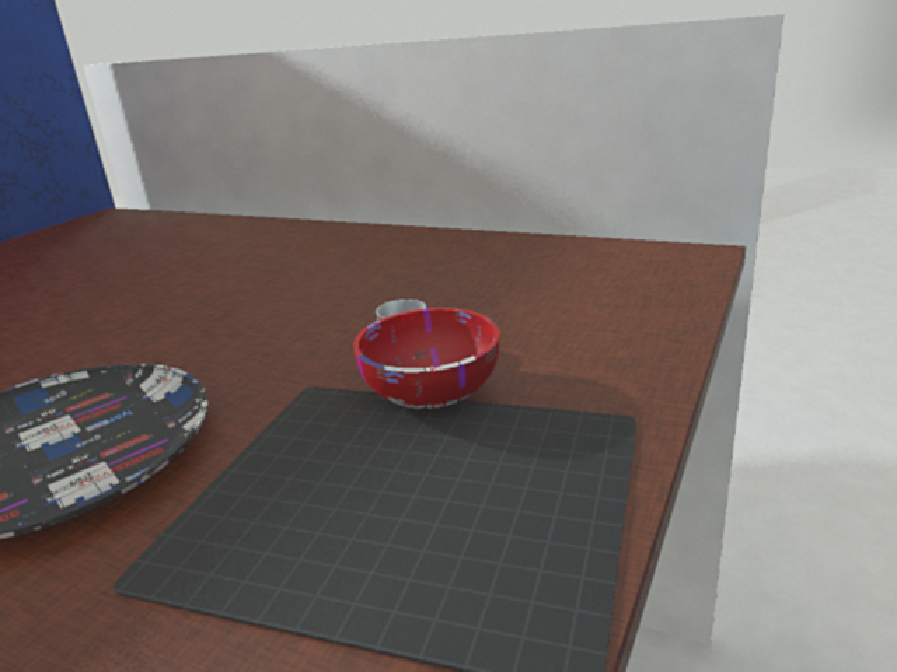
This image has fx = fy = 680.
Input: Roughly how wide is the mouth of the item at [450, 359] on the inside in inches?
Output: 5 in.
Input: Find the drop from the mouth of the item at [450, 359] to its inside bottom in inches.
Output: 2 in.
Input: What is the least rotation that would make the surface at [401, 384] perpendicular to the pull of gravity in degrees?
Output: 83 degrees.
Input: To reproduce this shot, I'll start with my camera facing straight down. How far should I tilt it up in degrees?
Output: 65 degrees.
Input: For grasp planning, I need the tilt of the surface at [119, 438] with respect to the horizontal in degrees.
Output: 0 degrees.
